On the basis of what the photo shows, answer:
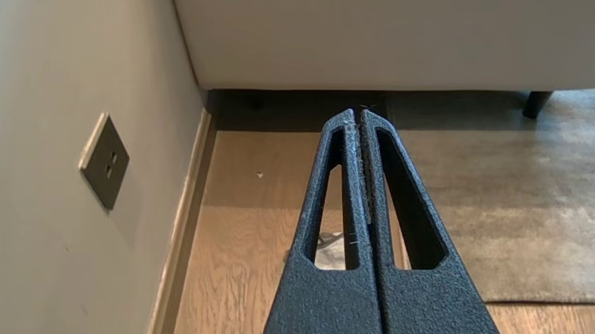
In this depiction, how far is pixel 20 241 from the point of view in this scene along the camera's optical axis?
41.1cm

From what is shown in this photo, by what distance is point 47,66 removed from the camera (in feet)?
1.453

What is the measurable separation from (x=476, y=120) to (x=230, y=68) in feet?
1.879

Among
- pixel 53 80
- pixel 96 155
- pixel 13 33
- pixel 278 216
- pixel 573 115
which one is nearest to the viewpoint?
pixel 13 33

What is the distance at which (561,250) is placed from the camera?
849 millimetres

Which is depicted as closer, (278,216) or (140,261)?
(140,261)

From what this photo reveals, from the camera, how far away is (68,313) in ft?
1.620

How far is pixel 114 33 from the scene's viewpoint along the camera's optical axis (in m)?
0.581

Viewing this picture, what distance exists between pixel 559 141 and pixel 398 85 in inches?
16.05

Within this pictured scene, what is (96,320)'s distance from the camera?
1.838 feet

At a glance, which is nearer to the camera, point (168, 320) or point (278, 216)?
point (168, 320)

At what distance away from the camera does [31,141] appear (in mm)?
422

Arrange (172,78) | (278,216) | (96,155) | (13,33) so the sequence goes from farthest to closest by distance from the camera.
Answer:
(278,216)
(172,78)
(96,155)
(13,33)

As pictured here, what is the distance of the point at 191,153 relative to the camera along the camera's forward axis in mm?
929

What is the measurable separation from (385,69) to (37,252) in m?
0.668

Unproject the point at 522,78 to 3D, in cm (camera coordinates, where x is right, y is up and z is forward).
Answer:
(44.5, 17.5, 89.4)

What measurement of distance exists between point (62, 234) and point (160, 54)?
1.203ft

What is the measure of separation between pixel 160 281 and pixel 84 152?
1.090 ft

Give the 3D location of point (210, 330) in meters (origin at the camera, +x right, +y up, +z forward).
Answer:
(-0.145, -0.275, 0.798)

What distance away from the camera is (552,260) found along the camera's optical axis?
837 millimetres

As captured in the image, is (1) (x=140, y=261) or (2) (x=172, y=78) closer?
(1) (x=140, y=261)

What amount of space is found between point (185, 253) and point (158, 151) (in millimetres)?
211

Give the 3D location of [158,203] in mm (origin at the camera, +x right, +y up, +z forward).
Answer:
(-220, -58, 757)
